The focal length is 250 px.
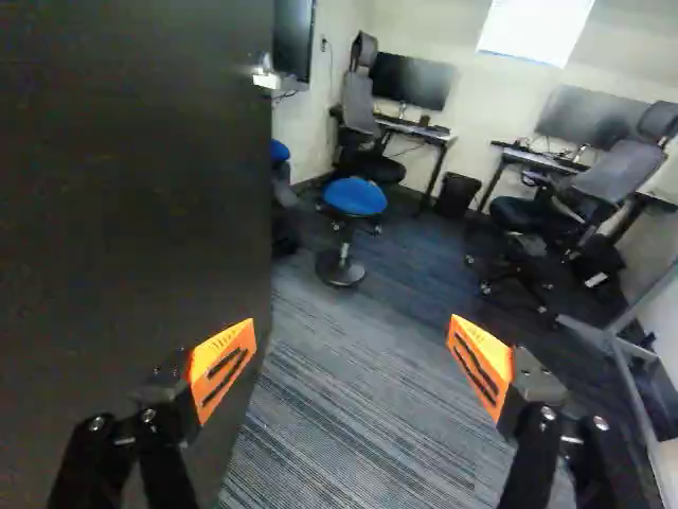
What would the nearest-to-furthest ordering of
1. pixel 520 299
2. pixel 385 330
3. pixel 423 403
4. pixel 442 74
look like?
pixel 423 403
pixel 385 330
pixel 520 299
pixel 442 74

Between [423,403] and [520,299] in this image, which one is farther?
[520,299]

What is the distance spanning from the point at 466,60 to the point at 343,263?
2.22 m

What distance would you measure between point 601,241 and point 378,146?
2175 millimetres

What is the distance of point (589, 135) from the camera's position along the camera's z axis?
199.0cm

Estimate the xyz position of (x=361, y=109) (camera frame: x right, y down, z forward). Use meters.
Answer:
(0.099, -1.178, 1.909)

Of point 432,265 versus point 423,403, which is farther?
point 432,265

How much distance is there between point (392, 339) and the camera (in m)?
1.27

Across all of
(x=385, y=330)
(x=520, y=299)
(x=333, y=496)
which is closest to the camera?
(x=333, y=496)

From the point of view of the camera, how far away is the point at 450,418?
1005 millimetres

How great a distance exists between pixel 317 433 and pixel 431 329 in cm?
78.2

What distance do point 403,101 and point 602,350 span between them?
8.396 feet

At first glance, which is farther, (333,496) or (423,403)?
(423,403)

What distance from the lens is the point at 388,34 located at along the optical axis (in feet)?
7.84

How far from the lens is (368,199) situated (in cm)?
123.2

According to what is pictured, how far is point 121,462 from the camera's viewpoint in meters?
0.10

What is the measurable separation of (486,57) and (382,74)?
90.8 cm

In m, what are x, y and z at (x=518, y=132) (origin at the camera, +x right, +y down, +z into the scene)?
(1.561, -1.222, 2.294)

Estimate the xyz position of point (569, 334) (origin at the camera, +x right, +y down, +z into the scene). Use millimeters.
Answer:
(1343, 423, 1513)

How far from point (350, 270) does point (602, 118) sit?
2.33 m

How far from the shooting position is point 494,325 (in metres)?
1.48

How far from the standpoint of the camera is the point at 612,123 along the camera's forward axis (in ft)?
6.18

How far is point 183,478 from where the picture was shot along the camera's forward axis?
81 millimetres
